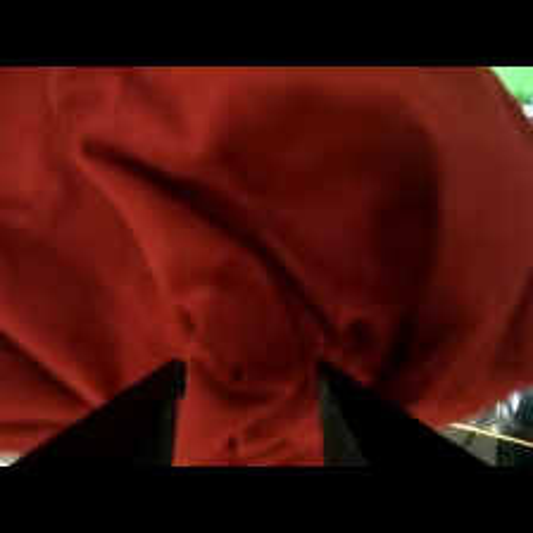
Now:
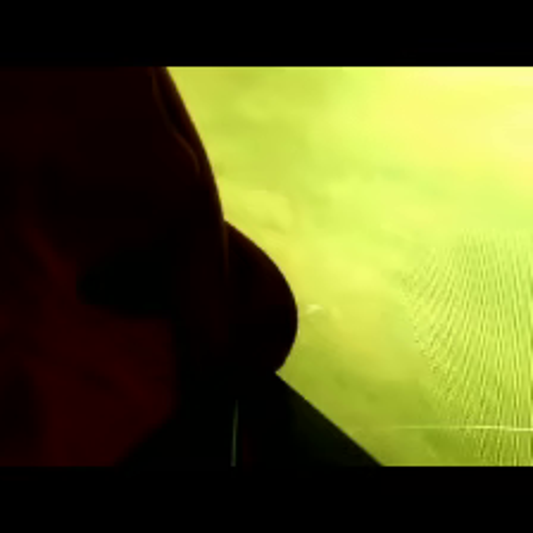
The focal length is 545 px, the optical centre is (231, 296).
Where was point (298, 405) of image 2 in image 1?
on the gripper
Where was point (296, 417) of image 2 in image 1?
on the gripper
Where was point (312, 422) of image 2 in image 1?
on the gripper
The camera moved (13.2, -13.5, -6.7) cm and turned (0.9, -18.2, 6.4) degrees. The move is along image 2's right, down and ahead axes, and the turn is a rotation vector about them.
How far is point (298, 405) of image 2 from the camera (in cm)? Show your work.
Same point in image 1: it moves with the camera, so can't triangulate
Depth by eye ≈ 12.5 cm
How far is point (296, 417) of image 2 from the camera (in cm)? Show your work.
Same point in image 1: it moves with the camera, so can't triangulate
Depth by eye ≈ 11.9 cm
